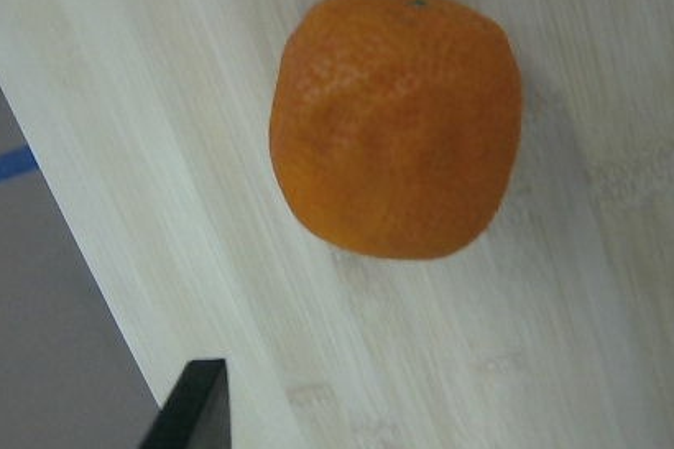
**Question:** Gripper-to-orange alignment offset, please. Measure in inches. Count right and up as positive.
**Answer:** -0.5, +2.0

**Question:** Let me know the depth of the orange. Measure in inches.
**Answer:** 7.3

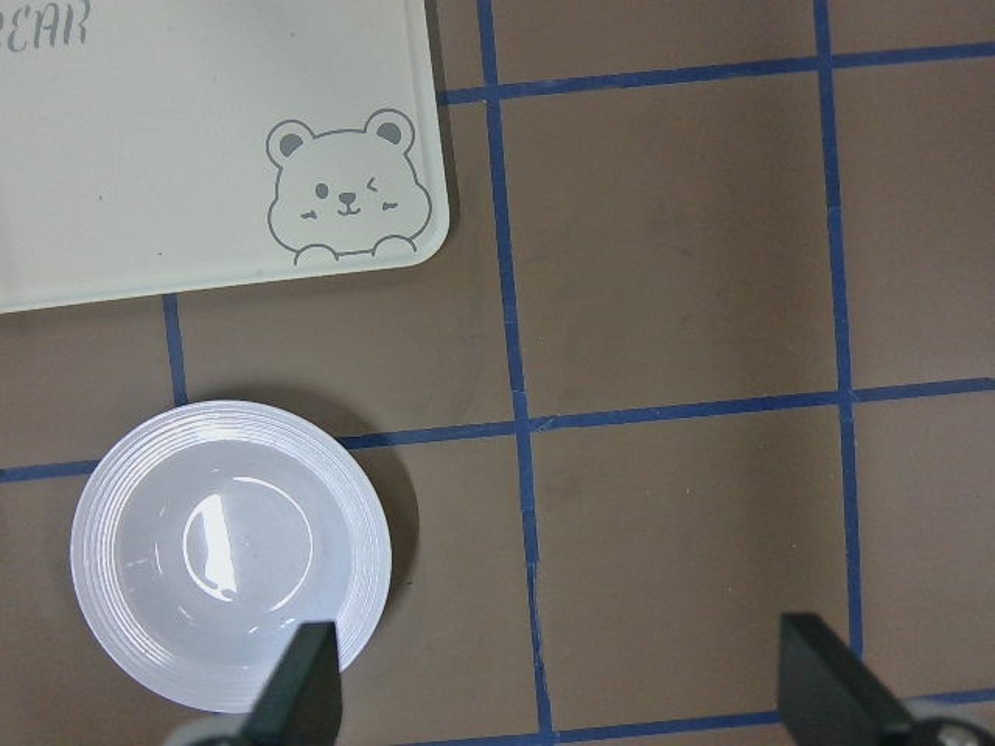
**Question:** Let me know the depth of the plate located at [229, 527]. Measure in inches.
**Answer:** 20.8

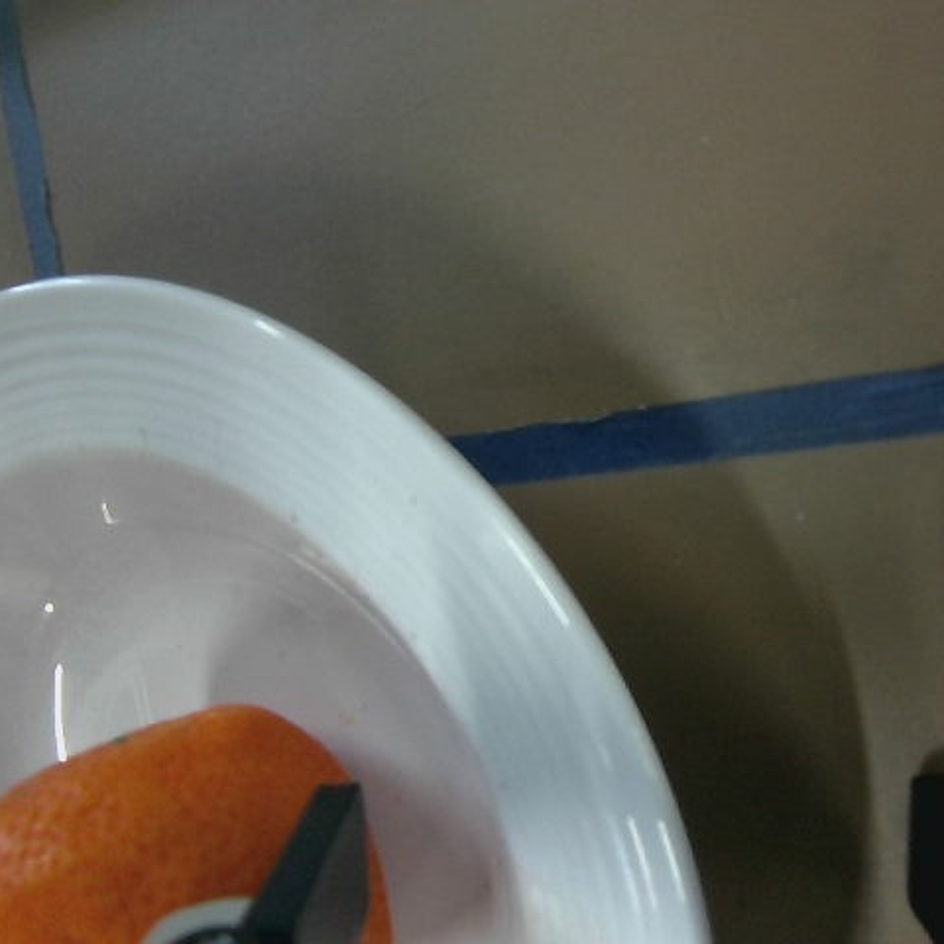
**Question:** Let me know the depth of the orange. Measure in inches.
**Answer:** 5.3

